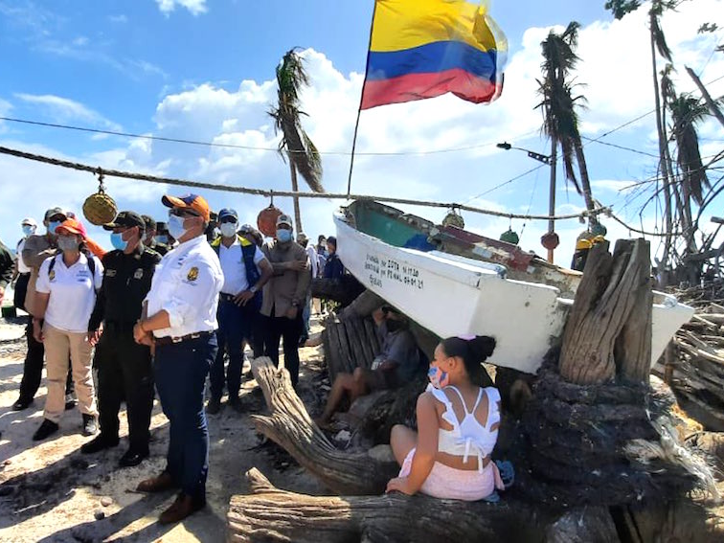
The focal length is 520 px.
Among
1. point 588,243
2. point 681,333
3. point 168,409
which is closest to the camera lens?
point 168,409

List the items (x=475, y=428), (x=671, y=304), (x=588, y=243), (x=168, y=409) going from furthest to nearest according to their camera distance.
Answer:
(x=588, y=243), (x=671, y=304), (x=168, y=409), (x=475, y=428)

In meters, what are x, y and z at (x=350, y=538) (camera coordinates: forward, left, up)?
(2.60, 0.07, -1.33)

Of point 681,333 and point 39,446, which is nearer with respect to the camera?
point 39,446

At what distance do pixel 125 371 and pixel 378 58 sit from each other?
17.8ft

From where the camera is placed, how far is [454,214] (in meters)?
9.53

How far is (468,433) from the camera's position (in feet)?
8.53

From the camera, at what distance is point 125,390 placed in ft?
12.3

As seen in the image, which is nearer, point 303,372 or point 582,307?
point 582,307

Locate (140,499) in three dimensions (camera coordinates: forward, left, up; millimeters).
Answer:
(3312, 1481, -1519)

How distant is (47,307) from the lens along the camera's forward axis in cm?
405

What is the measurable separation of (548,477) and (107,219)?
413 cm

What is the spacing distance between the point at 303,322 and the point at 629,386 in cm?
334

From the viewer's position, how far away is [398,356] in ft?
16.0

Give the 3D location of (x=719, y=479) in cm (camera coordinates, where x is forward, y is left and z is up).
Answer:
(338, -209, -123)

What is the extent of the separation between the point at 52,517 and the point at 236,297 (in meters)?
2.44

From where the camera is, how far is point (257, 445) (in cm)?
438

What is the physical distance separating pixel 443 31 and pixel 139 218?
5.42 metres

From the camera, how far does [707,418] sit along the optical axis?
554 cm

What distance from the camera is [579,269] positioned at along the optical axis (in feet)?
24.7

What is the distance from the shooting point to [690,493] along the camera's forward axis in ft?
9.07

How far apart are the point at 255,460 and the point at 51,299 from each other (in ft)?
7.01
